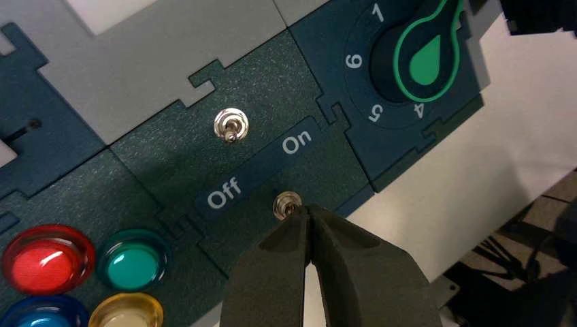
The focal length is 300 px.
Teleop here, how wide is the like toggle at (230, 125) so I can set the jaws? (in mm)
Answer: 17 mm.
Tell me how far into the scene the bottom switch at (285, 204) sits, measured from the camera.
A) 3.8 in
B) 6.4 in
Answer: B
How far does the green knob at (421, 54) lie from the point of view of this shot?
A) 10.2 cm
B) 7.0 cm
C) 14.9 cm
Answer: C
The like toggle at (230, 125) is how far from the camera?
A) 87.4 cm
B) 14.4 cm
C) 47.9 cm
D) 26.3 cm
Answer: B
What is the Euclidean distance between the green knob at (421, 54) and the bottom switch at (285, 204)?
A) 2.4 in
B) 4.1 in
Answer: B
